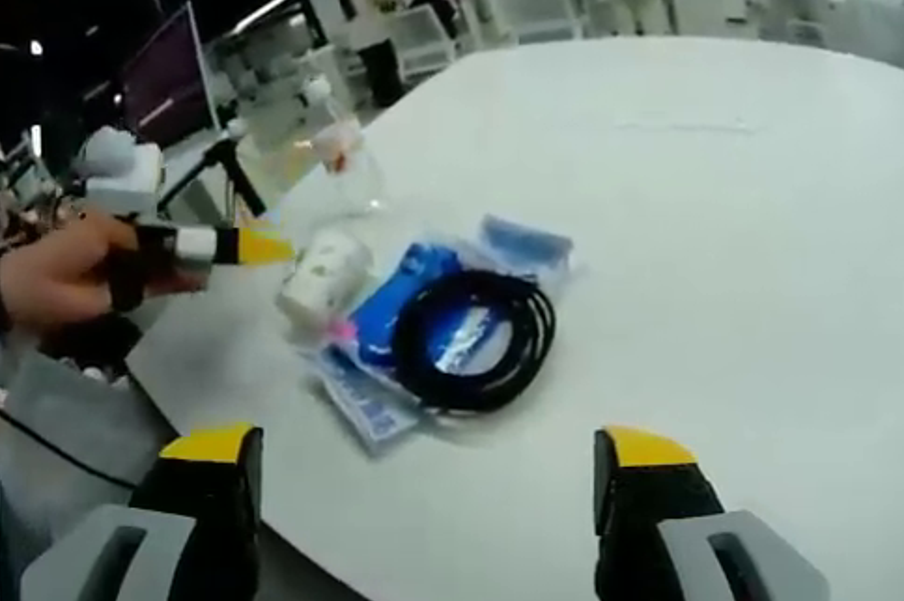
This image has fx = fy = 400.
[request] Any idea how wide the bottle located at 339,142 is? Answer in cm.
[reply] 6.1 centimetres.
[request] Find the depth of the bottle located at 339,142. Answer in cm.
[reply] 44.7 centimetres.
